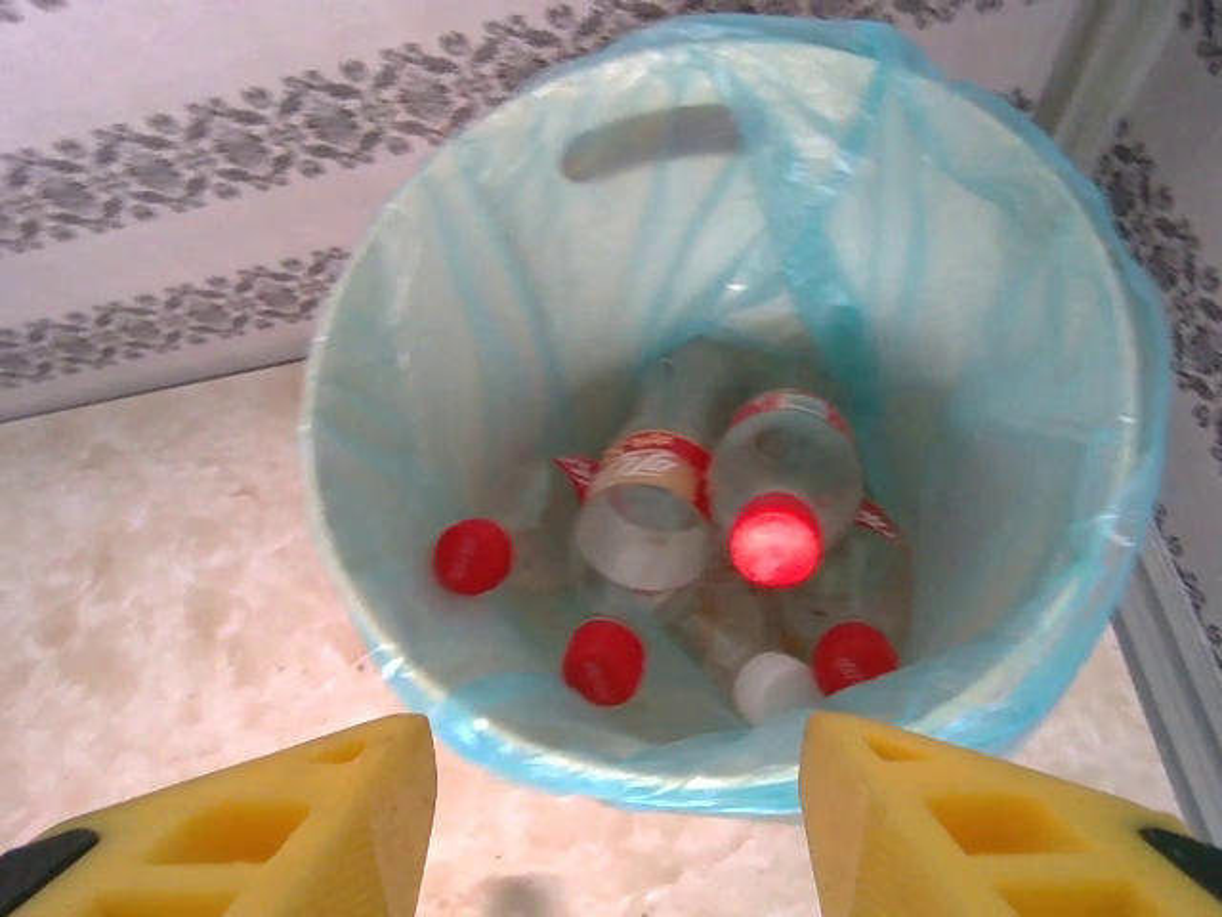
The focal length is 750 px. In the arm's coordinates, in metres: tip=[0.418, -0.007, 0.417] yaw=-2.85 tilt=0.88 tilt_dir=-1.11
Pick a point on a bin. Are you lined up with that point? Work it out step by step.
Bin: pixel (1125, 480)
Spot straight below the gripper: (697, 771)
Gap right in the image: about 0.116 m
Gap up in the image: about 0.070 m
Image right, in the arm's axes = (cos(yaw), sin(yaw)) = (cos(-2.85), sin(-2.85)) = (-0.958, -0.287)
Image up, in the arm's axes = (-sin(yaw), cos(yaw)) = (0.287, -0.958)
Move = gap right * image right + gap up * image up = 0.116 * (-0.958, -0.287) + 0.070 * (0.287, -0.958) = (-0.091, -0.100) m
Target = tip + move = (0.418, -0.007) + (-0.091, -0.100) = (0.327, -0.107) m
Length of the move = sqrt((-0.091)^2 + (-0.100)^2) = 0.135 m
Lined up (within 0.02 m)? 0.135 >= 0.02, so no
